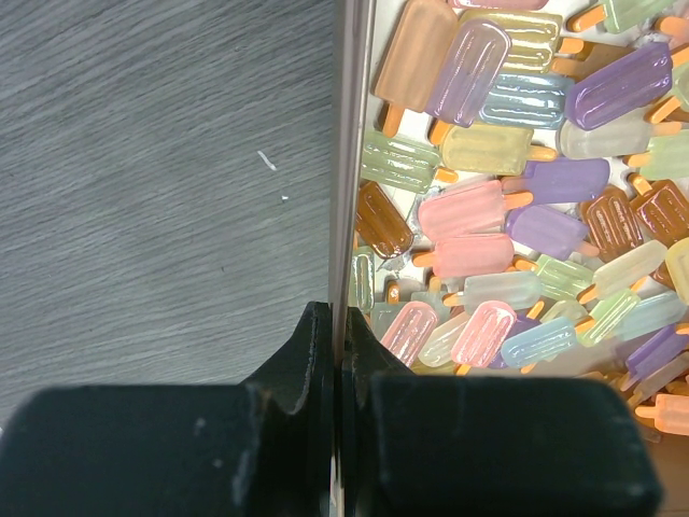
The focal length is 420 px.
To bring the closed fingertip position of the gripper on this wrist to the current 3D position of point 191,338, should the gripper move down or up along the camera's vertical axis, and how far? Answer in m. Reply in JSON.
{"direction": "down", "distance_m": 0.024}

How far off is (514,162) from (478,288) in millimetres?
48

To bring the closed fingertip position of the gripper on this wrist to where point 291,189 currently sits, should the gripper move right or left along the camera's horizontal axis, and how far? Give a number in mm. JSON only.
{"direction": "left", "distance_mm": 21}

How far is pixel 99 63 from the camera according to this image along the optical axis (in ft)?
0.57

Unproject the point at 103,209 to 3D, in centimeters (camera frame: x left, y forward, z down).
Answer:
(11.6, 20.2, -2.5)

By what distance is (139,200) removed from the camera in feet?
0.65

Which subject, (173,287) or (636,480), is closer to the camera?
(636,480)

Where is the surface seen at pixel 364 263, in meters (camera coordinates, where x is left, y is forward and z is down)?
(-0.007, 0.155, 0.001)

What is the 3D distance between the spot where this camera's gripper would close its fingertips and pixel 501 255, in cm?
6.3

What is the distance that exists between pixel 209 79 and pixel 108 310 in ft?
0.45

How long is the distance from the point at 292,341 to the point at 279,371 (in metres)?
0.02

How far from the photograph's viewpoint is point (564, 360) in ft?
0.57

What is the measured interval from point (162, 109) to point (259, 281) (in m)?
0.09

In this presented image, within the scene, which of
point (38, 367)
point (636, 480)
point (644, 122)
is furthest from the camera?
point (38, 367)

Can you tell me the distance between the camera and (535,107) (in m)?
0.13

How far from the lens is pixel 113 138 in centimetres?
18.7

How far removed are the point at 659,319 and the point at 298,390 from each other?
0.16 metres

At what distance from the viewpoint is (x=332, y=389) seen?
9.5cm

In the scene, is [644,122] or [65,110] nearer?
[644,122]

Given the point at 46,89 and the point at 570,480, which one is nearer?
the point at 570,480

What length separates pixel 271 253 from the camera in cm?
20.4

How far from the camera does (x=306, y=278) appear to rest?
208 mm

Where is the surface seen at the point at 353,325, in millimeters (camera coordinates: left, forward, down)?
(-2, 116, 18)

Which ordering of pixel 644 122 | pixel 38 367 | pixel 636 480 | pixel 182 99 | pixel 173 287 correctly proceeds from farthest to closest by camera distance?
pixel 38 367 > pixel 173 287 > pixel 182 99 > pixel 644 122 > pixel 636 480

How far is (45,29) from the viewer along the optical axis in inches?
6.69

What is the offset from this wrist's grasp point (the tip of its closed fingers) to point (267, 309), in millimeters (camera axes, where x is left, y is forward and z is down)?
(37, 69, 7)

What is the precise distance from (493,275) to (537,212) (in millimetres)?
27
